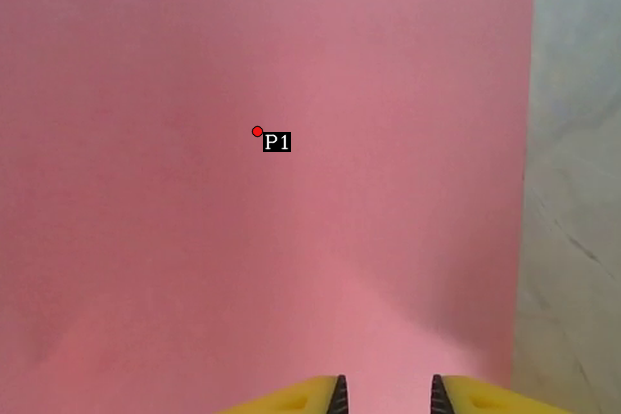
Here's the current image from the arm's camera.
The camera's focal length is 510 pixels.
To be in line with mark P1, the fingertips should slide 2.6cm to the left.
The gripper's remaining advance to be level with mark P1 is 2.9cm.
